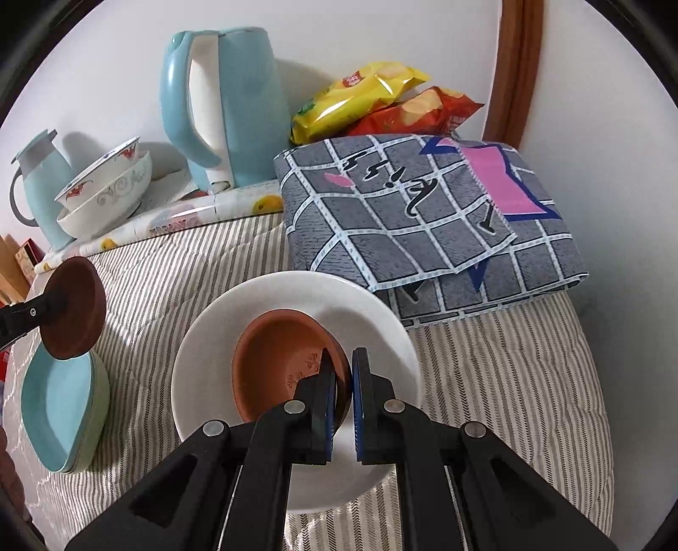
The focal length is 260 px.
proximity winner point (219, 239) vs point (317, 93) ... Point (219, 239).
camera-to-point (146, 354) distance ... 0.177 meters.
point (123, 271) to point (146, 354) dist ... 0.139 meters.
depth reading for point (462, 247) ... 0.192 meters.
